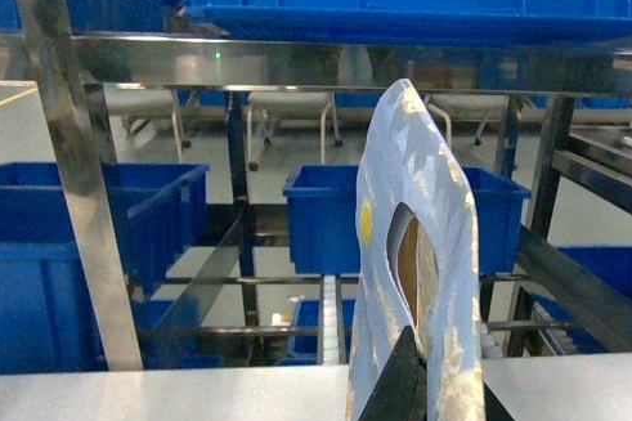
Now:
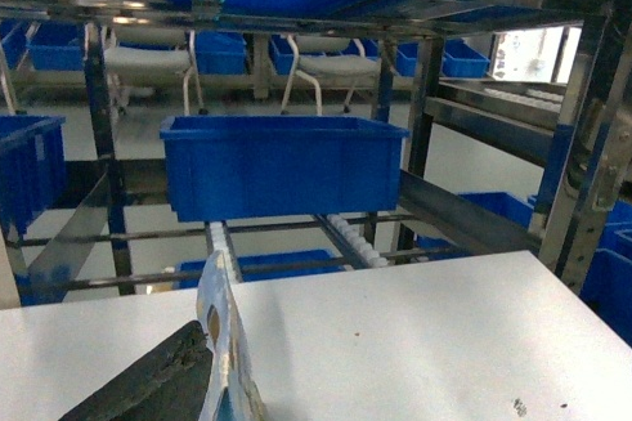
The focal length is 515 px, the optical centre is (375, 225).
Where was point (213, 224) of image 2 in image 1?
[327, 278]
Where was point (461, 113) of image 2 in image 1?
[592, 173]
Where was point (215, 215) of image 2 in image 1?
[330, 269]
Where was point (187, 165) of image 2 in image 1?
[307, 220]
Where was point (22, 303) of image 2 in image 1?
[144, 365]
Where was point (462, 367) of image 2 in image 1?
out of view
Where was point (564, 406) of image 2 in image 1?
out of view
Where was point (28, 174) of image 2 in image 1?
[173, 222]
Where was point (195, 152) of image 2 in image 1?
[314, 209]
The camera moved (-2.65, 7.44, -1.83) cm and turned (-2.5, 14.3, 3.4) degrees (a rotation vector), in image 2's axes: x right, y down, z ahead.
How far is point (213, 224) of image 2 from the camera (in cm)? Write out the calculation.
Match in image 1: (327, 278)
Lens distortion: small
Corrected for the turn = (327, 278) rotated by (2.5, -14.3, -3.4) degrees = (195, 264)
Disparity in y = 264 − 224 = 40 px
Pixels from centre = 264 − 225 = 39 px
Depth = (focal length × move down − pixels from centre × move ahead) ÷ disparity = (515 × 7.44 − 39 × (-1.83)) ÷ 40 = (3831.6 − (-71.37)) ÷ 40 = 3902.97 ÷ 40 = 97.6 cm
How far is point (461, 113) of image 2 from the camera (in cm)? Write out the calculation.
Match in image 1: (592, 173)
Lens distortion: small
Corrected for the turn = (592, 173) rotated by (2.5, -14.3, -3.4) degrees = (449, 146)
Disparity in y = 146 − 113 = 33 px
Pixels from centre = 146 − 225 = -79 px
Depth = (focal length × move down − pixels from centre × move ahead) ÷ disparity = (515 × 7.44 − (-79) × (-1.83)) ÷ 33 = (3831.6 − 144.57) ÷ 33 = 3687.03 ÷ 33 = 111.7 cm
